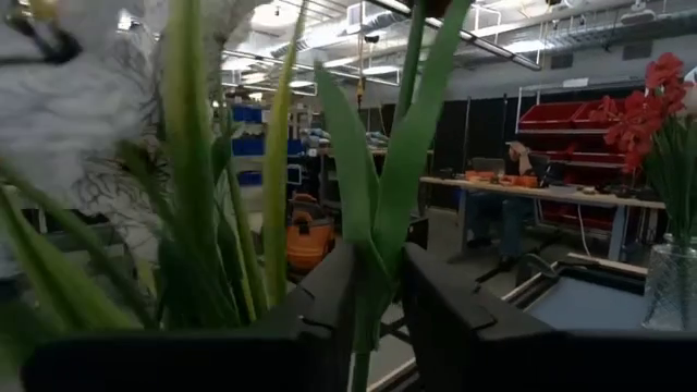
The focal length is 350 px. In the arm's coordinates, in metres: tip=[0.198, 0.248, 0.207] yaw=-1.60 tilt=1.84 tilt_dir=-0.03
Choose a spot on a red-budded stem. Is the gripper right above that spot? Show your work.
Red-budded stem: at (376, 233)
Where the gripper would land: (383, 260)
Gap right in the image ≈ -0.004 m
Gap up in the image ≈ -0.007 m, after correcting for the viewing angle (in raw pixels, the point is above the landing spot)
Image right, in the arm's axes = (cos(yaw), sin(yaw)) = (cos(-1.60), sin(-1.60)) = (-0.029, -1.000)
Image up, in the arm's axes = (-sin(yaw), cos(yaw)) = (1.000, -0.029)
Move = gap right × image right + gap up × image up = -0.004 × (-0.029, -1.000) + (-0.007) × (1.000, -0.029) = (-0.007, 0.004) m
Goal = tip + move = (0.198, 0.248) + (-0.007, 0.004) = (0.191, 0.252) m
Distance to move = √((-0.007)² + 0.004²) = 0.008 m
Lined up (within 0.02 m)? 0.008 < 0.02, so yes
